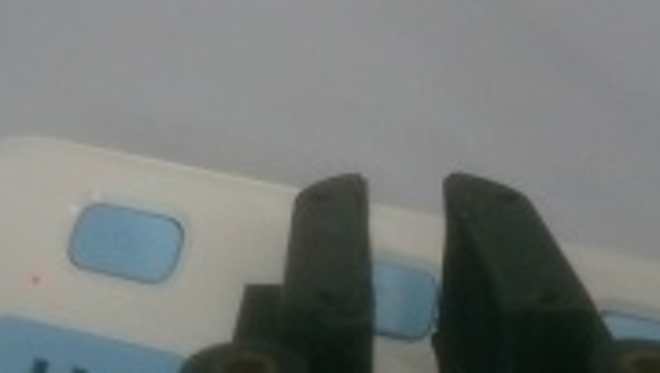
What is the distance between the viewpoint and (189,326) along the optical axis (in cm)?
12.6

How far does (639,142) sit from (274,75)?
0.08m

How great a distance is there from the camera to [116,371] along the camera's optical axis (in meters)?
0.12

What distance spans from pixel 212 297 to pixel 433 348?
0.04 metres

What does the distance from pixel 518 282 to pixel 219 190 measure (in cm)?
6.9

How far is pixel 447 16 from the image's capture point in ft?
0.60

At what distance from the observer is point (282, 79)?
0.18m

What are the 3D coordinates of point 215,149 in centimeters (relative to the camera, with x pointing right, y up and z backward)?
(-2.4, 0.8, -17.1)

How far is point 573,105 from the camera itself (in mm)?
174

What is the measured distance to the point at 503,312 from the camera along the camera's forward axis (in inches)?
2.94

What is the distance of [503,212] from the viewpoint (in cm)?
9.2

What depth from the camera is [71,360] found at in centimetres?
12.5

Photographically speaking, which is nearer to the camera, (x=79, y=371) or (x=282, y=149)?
(x=79, y=371)

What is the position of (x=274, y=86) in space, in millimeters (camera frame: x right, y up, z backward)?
(-12, 22, -176)

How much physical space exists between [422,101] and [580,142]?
35 mm

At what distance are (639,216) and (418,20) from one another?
64mm

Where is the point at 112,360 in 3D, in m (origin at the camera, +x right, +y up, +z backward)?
(-0.034, -0.027, -0.124)

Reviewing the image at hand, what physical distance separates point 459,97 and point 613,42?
38 millimetres

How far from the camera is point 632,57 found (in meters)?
0.18
